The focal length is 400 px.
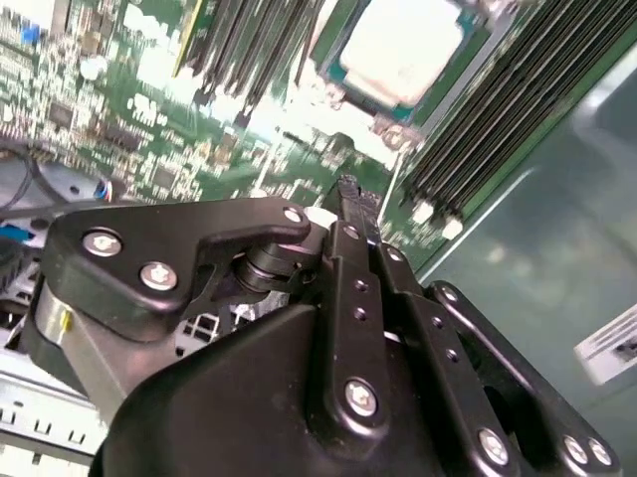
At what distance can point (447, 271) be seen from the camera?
9.13 inches

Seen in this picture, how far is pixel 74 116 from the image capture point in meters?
0.203

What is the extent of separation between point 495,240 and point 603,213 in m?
0.056

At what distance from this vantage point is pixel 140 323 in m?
0.067

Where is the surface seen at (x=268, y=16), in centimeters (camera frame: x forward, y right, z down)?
(17.2, -2.1, -9.6)

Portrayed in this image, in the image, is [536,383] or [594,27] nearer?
[536,383]

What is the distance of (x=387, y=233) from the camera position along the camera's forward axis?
239mm

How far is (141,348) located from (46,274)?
0.021m

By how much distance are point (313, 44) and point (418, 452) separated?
16.7cm

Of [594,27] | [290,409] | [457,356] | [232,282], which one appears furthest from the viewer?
[594,27]

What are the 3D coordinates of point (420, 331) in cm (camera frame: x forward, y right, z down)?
(8.9, 2.3, 2.1)

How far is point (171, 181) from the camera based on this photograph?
8.78 inches

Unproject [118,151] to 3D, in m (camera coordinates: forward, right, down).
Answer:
(0.213, -0.107, -0.046)

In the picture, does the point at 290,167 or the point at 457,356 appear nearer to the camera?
the point at 457,356

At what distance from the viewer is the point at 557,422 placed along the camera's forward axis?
0.084 metres

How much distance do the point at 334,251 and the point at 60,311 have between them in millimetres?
63

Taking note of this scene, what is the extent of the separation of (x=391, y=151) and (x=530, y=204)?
74 millimetres

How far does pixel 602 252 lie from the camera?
0.488 feet

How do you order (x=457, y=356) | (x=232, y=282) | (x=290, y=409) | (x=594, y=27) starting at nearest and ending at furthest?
(x=290, y=409), (x=457, y=356), (x=232, y=282), (x=594, y=27)

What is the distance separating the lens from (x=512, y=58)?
0.180 metres

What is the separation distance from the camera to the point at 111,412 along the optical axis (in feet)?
0.208

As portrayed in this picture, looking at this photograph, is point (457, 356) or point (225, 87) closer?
point (457, 356)

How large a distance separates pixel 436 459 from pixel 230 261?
0.063m
